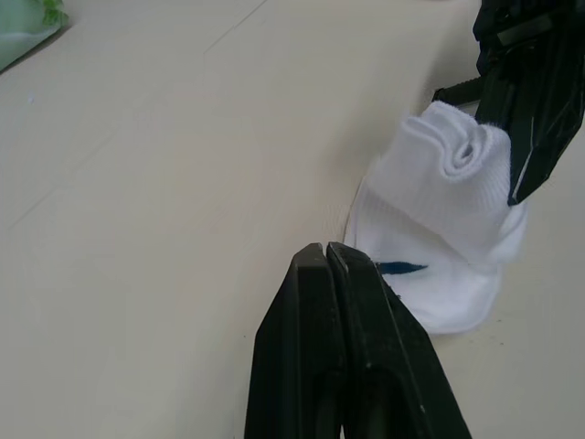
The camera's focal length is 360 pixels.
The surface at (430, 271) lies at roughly 16.4 cm from the camera.
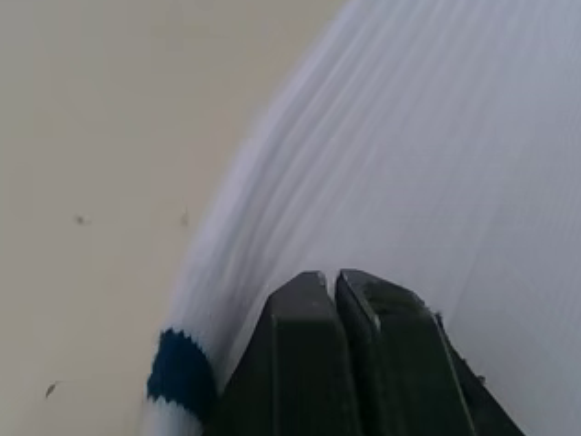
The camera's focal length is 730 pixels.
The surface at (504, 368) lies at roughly 9.7 cm from the camera.
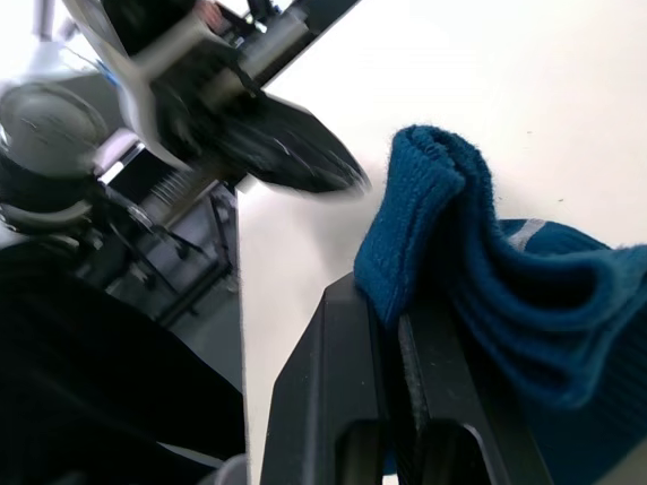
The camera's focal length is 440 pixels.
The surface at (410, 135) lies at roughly 8.0 cm from the camera.
